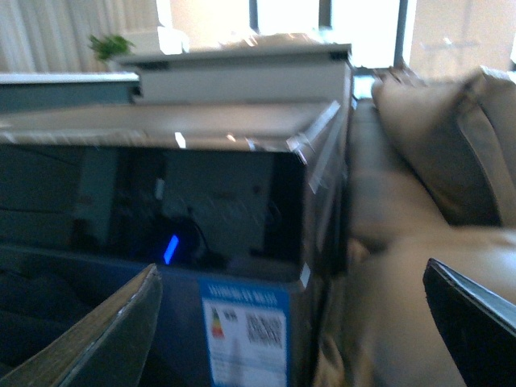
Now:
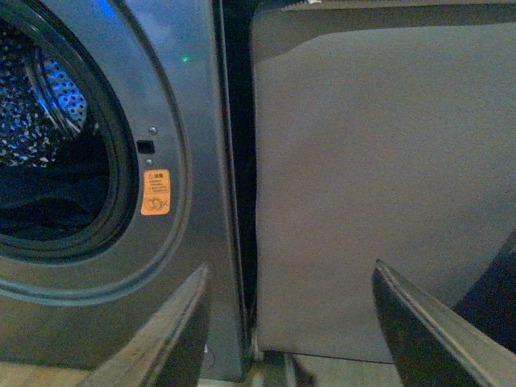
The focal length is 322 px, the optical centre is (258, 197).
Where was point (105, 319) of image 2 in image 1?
out of view
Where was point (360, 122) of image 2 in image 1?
out of view
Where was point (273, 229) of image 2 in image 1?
out of view
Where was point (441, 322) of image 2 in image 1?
on the gripper
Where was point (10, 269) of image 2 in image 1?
out of view
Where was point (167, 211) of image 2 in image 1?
out of view
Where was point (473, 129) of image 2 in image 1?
out of view
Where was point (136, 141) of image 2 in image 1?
out of view
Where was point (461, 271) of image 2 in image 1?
out of view
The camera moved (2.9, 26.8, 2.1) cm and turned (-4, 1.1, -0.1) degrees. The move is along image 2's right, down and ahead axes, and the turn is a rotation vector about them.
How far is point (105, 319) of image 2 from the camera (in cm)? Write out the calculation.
Match in image 1: out of view, so can't triangulate
Depth by eye: about 50.3 cm
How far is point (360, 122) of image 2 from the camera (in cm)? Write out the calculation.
Match in image 1: out of view, so can't triangulate
Depth by eye: about 31.1 cm
